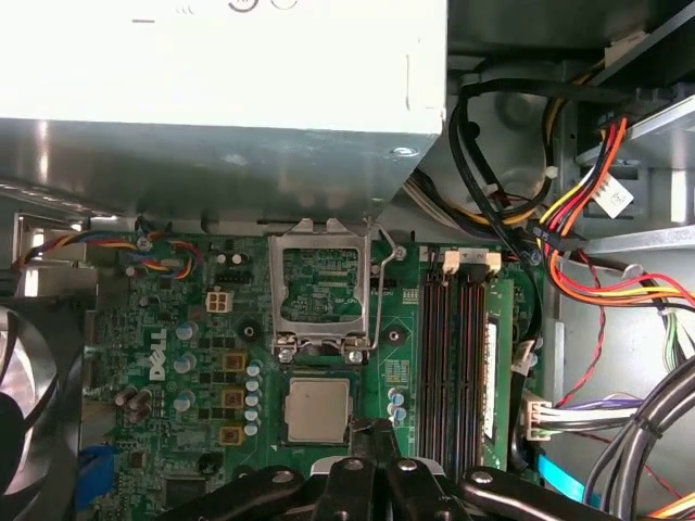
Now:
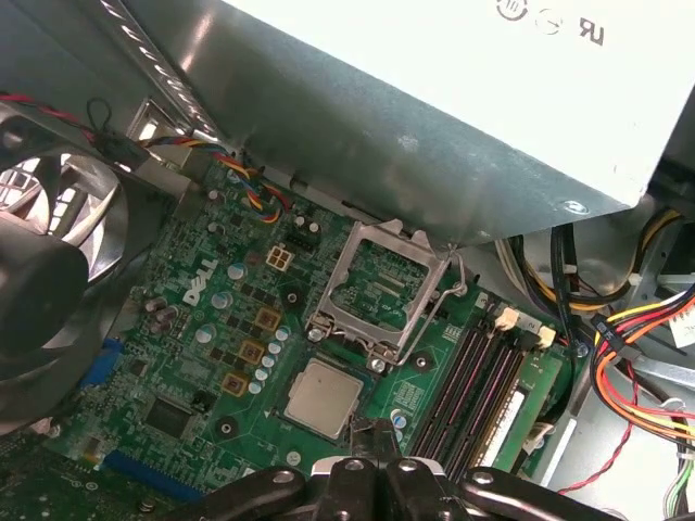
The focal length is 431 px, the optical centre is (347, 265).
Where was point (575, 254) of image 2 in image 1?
[492, 173]
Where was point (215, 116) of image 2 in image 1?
[95, 201]
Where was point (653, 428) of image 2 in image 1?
[623, 301]
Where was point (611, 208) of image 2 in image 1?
[429, 141]
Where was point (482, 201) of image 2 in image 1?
[342, 177]
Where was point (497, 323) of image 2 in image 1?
[445, 270]
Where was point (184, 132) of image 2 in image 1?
[80, 226]
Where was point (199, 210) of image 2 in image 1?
[125, 290]
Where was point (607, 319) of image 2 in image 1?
[539, 221]
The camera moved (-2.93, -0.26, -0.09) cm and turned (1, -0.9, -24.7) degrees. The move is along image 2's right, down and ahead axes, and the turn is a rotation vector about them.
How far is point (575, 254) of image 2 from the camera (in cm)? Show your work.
Match in image 1: (492, 173)
Lens distortion: small
With the camera's turn undone = (492, 173) rotated by (-1, 0.9, 24.7) degrees = (523, 251)
Parallax in x = 523 − 575 = -52 px
Pixels from centre = 523 − 347 = 176 px
Depth = (focal length × move right − pixels from centre × move ahead) ÷ parallax = (431 × (-2.93) − 176 × (-0.09)) ÷ (-52) = (-1262.83 − (-15.84)) ÷ (-52) = -1246.99 ÷ (-52) = 24.0 cm
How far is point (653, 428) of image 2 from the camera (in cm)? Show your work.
Match in image 1: (623, 301)
Lens distortion: small
With the camera's turn undone = (623, 301) rotated by (-1, 0.9, 24.7) degrees = (591, 424)
Parallax in x = 591 − 653 = -62 px
Pixels from centre = 591 − 347 = 244 px
Depth = (focal length × move right − pixels from centre × move ahead) ÷ parallax = (431 × (-2.93) − 244 × (-0.09)) ÷ (-62) = (-1262.83 − (-21.96)) ÷ (-62) = -1240.87 ÷ (-62) = 20.0 cm
